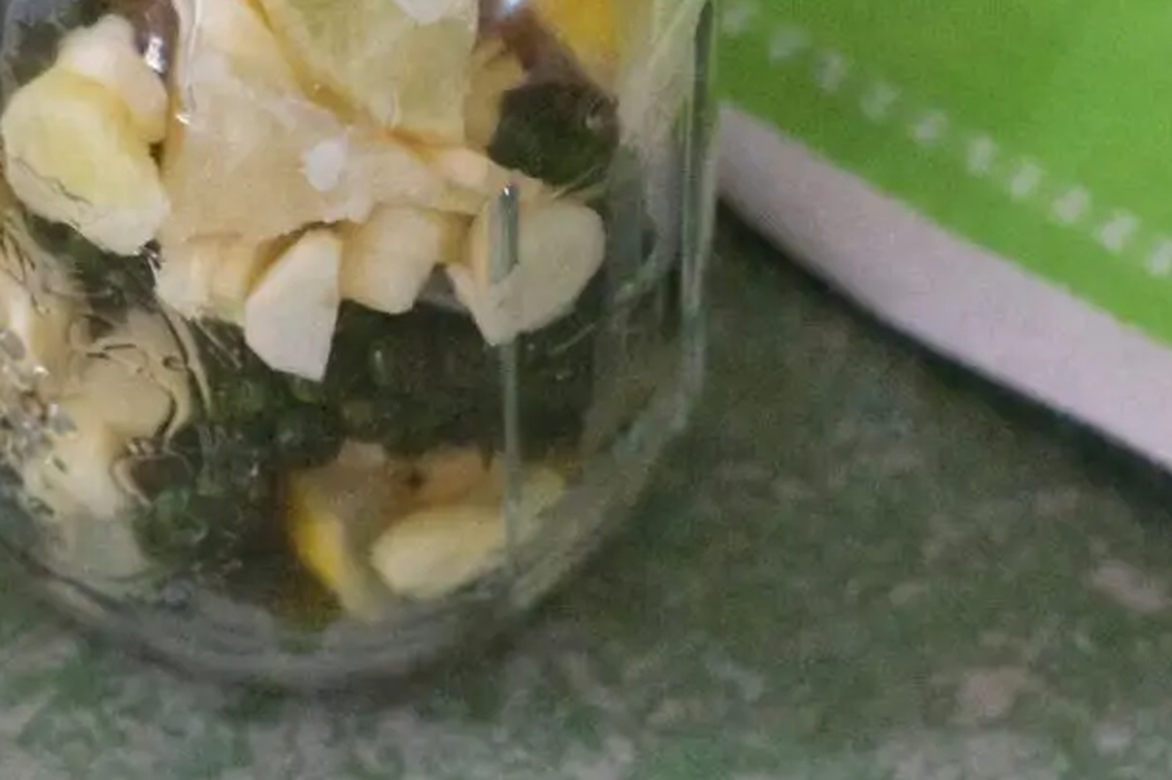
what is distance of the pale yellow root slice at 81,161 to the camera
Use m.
0.329 m.

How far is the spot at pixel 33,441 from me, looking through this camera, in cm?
36.0 cm.

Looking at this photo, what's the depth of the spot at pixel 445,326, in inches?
13.3 in.

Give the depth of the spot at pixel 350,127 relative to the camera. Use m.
0.327 m.

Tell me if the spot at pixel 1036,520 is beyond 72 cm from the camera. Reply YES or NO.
NO.

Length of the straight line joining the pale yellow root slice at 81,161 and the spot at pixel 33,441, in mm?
44 mm.

